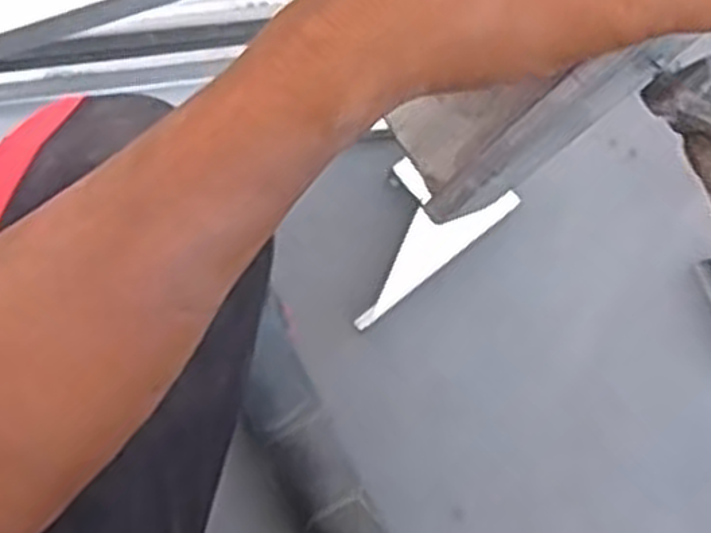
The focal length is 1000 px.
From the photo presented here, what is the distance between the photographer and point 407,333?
73.7 cm

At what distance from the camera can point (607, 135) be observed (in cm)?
73.3

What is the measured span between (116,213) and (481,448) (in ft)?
1.565

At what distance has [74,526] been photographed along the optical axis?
383 mm

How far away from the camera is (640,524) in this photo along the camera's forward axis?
27.76 inches

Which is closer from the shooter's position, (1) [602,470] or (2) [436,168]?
(2) [436,168]

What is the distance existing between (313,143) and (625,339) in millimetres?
489

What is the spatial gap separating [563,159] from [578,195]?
2.8cm

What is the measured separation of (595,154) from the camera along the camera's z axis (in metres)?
0.732

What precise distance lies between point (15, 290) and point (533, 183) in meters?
0.502

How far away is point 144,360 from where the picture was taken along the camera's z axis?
1.006 ft

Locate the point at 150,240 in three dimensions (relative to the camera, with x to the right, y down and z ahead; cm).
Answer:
(-6.2, -0.8, 29.4)

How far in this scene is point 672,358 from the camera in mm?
719

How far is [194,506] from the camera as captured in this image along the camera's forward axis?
437 mm

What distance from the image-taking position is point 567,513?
0.708m

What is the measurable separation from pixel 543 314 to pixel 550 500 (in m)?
0.124

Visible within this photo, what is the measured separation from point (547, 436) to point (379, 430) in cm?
11.4

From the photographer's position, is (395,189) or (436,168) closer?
(436,168)

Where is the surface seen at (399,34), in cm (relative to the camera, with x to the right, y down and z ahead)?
(1.1, -6.4, 27.3)

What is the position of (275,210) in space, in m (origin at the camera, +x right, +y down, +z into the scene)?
(-0.025, -0.017, 0.302)
